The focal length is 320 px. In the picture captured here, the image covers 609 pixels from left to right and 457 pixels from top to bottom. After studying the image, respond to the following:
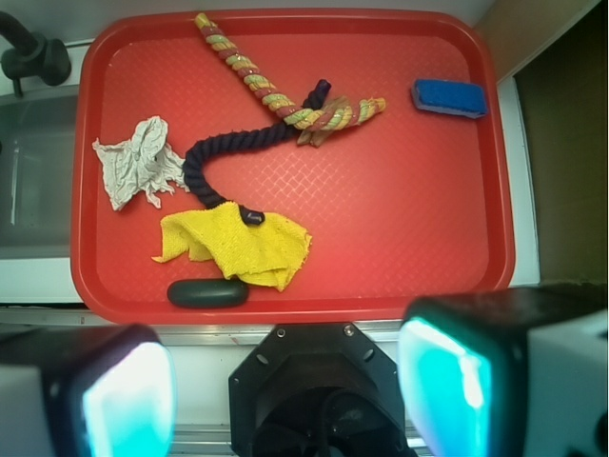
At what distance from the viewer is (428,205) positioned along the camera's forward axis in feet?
0.929

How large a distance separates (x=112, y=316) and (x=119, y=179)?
0.392ft

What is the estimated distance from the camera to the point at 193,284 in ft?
0.870

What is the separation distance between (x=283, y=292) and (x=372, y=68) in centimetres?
22.6

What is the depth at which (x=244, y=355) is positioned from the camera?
275 mm

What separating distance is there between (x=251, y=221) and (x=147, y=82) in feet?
0.563

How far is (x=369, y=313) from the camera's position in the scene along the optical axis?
26.3cm

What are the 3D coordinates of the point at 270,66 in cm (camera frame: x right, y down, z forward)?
(-1.8, -15.7, 29.1)

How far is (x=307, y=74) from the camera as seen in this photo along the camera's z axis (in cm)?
29.1

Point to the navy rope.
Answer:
(225, 143)

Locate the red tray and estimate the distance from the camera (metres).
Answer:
[427,237], 0.281 metres

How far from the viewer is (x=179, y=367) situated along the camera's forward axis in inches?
10.83

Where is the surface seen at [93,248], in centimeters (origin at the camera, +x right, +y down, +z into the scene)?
(-17.7, 1.4, 27.7)

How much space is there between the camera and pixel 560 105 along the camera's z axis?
0.246 metres

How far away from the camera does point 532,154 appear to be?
288mm

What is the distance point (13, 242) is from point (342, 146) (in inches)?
13.06
